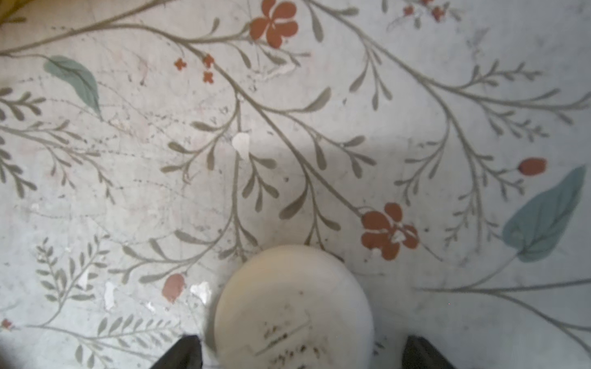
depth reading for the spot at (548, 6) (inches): 3.3
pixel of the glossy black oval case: not in frame
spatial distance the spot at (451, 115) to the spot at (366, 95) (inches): 1.1
